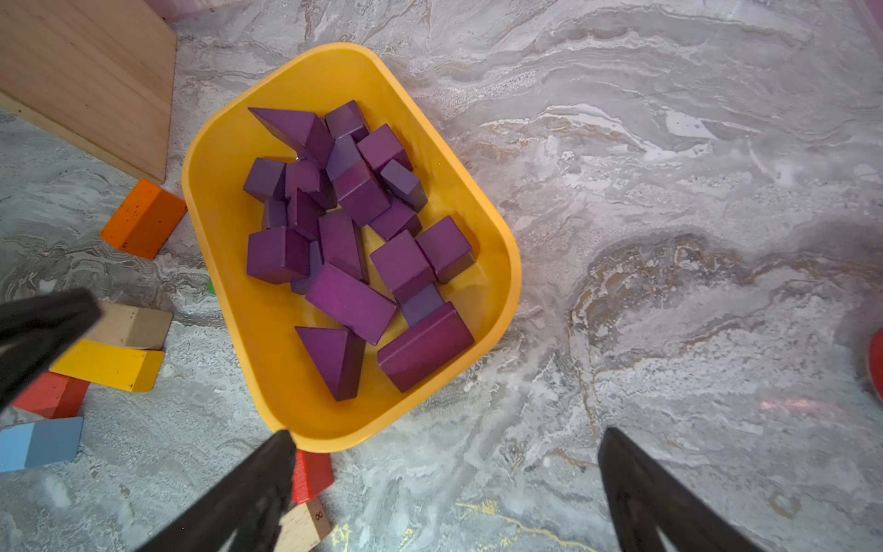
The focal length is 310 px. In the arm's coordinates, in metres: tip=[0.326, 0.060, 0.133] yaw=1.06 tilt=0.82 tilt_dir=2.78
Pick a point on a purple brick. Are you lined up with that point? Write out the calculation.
Purple brick: at (357, 307)
Spot straight below the gripper: (472, 416)
Offset right in the image ≈ -0.075 m
Offset up in the image ≈ 0.065 m
Image right, in the arm's axes = (cos(yaw), sin(yaw)) = (cos(1.06), sin(1.06)) = (0.489, 0.872)
Image up, in the arm's axes = (-sin(yaw), cos(yaw)) = (-0.872, 0.489)
Move = offset right × image right + offset up × image up = -0.075 × (0.489, 0.872) + 0.065 × (-0.872, 0.489) = (-0.093, -0.034) m
Goal = tip + move = (0.326, 0.060) + (-0.093, -0.034) = (0.233, 0.026) m
Distance to move = √((-0.093)² + (-0.034)²) = 0.099 m
Lined up (within 0.02 m)? 0.099 ≥ 0.02, so no
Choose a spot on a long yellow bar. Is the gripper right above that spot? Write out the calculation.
Long yellow bar: at (106, 365)
Spot straight below the gripper: (472, 416)
Offset right in the image ≈ -0.290 m
Offset up in the image ≈ 0.031 m
Image right, in the arm's axes = (cos(yaw), sin(yaw)) = (cos(1.06), sin(1.06)) = (0.489, 0.872)
Image up, in the arm's axes = (-sin(yaw), cos(yaw)) = (-0.872, 0.489)
Move = offset right × image right + offset up × image up = -0.290 × (0.489, 0.872) + 0.031 × (-0.872, 0.489) = (-0.169, -0.238) m
Goal = tip + move = (0.326, 0.060) + (-0.169, -0.238) = (0.157, -0.178) m
Distance to move = √((-0.169)² + (-0.238)²) = 0.292 m
Lined up (within 0.02 m)? 0.292 ≥ 0.02, so no
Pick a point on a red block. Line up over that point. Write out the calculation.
Red block: at (314, 478)
Spot straight below the gripper: (472, 416)
Offset right in the image ≈ -0.097 m
Offset up in the image ≈ -0.033 m
Image right, in the arm's axes = (cos(yaw), sin(yaw)) = (cos(1.06), sin(1.06)) = (0.489, 0.872)
Image up, in the arm's axes = (-sin(yaw), cos(yaw)) = (-0.872, 0.489)
Move = offset right × image right + offset up × image up = -0.097 × (0.489, 0.872) + (-0.033) × (-0.872, 0.489) = (-0.019, -0.101) m
Goal = tip + move = (0.326, 0.060) + (-0.019, -0.101) = (0.307, -0.041) m
Distance to move = √((-0.019)² + (-0.101)²) = 0.103 m
Lined up before the move (within 0.02 m)? 0.103 ≥ 0.02, so no
